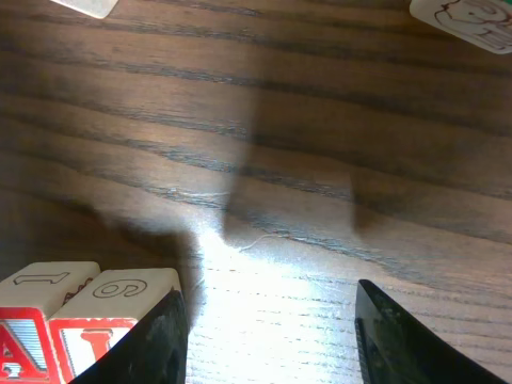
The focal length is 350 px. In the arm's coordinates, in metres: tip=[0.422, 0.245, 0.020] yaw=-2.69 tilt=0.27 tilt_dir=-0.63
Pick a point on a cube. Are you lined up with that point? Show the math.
Cube: pixel (92, 321)
Where the gripper would land: (270, 275)
Error right in the image: about -0.048 m
Error up in the image: about -0.006 m
Image right, in the arm's axes = (cos(yaw), sin(yaw)) = (cos(-2.69), sin(-2.69)) = (-0.900, -0.436)
Image up, in the arm's axes = (-sin(yaw), cos(yaw)) = (0.436, -0.900)
Move = error right * image right + error up * image up = -0.048 * (-0.900, -0.436) + (-0.006) * (0.436, -0.900) = (0.041, 0.026) m
Goal = tip + move = (0.422, 0.245) + (0.041, 0.026) = (0.463, 0.271) m
Length of the move = sqrt(0.041^2 + 0.026^2) = 0.049 m
Lined up (within 0.02 m)? 0.049 >= 0.02, so no
